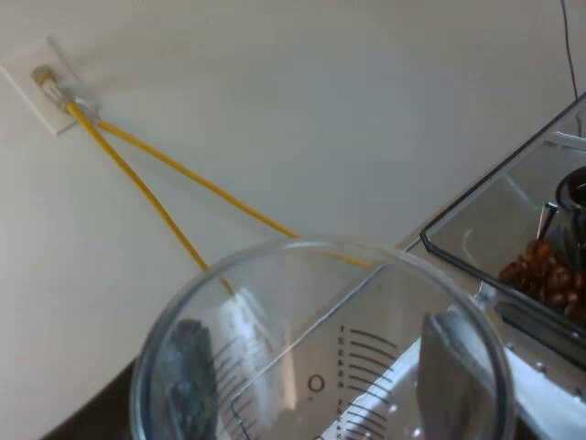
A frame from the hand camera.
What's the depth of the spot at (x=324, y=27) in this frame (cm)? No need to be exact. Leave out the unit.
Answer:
94
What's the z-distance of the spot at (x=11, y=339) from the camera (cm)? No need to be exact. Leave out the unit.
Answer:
88
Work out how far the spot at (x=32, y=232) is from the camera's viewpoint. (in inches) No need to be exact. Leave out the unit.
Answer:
34
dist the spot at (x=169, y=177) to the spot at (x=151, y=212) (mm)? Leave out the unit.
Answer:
67
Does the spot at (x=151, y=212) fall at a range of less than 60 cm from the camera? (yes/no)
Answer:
no
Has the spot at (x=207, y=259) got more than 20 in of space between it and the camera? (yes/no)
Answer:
yes
